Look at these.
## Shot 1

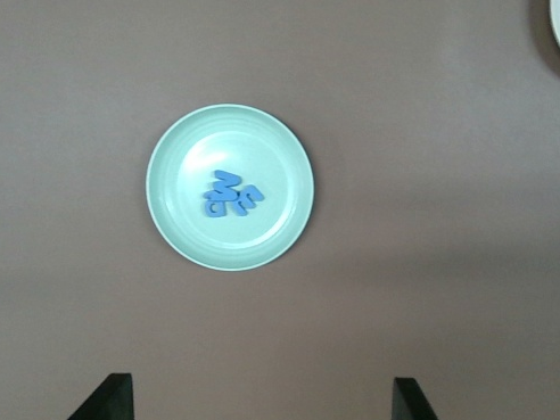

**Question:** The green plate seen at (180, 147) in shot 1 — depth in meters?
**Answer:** Roughly 0.542 m from the viewpoint.

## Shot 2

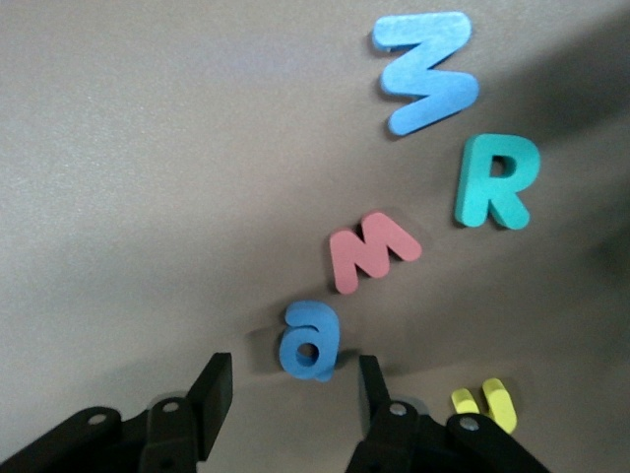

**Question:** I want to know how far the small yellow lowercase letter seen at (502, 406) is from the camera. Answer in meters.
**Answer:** Approximately 0.163 m.

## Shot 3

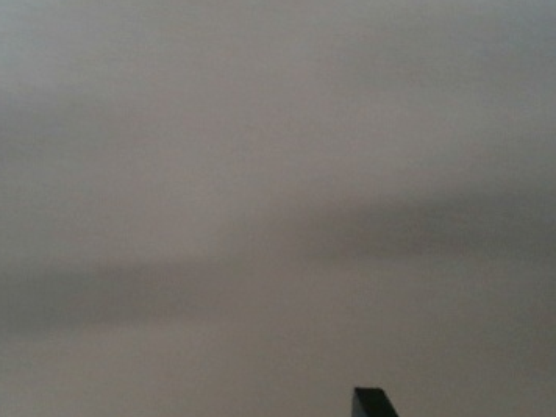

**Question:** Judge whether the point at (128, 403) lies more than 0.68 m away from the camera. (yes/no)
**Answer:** No

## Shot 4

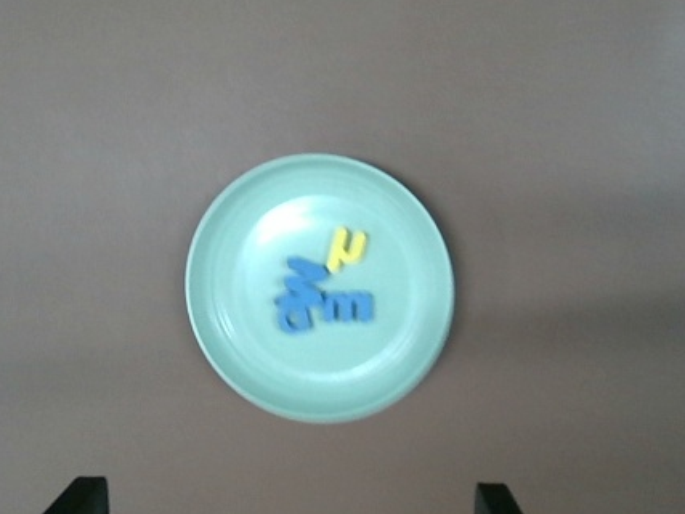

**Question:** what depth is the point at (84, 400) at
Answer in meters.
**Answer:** The depth is 0.517 m.

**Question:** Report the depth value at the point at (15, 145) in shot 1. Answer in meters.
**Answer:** Around 0.551 m.

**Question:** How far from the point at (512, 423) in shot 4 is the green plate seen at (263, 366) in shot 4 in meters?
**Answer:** About 0.201 m apart.

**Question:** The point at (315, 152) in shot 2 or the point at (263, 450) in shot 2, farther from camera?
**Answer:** The point at (263, 450) in shot 2 is deeper.

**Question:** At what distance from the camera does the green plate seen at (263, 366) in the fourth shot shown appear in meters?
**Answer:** 0.489 m from the camera.

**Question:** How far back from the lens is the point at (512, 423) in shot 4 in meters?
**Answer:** Roughly 0.486 m from the viewpoint.

